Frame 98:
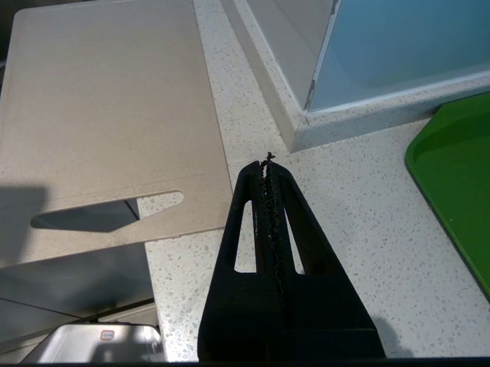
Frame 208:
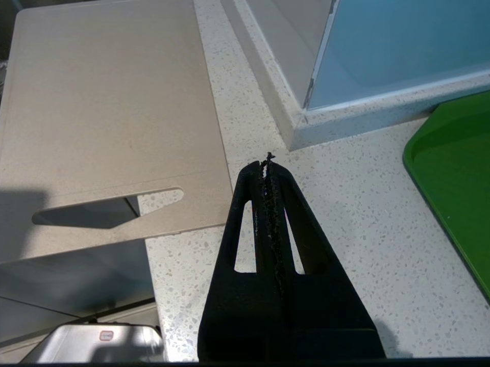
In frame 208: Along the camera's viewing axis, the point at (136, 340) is 87.1 centimetres out.
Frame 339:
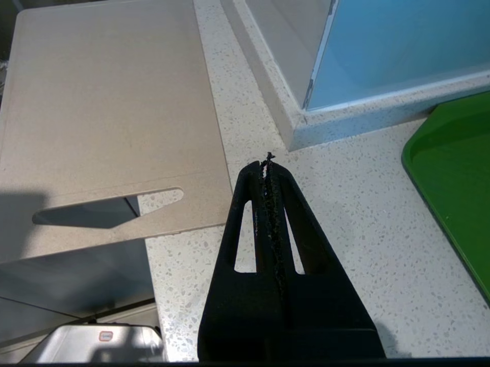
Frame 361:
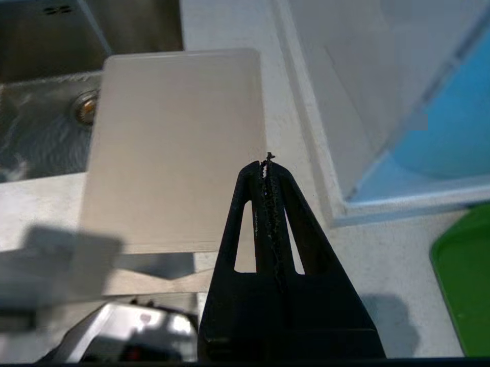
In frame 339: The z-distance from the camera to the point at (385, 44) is 29.1 centimetres.
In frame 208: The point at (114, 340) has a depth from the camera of 87.0 centimetres.
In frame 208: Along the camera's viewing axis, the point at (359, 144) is 37.6 centimetres out.
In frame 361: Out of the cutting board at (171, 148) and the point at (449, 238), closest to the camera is the point at (449, 238).
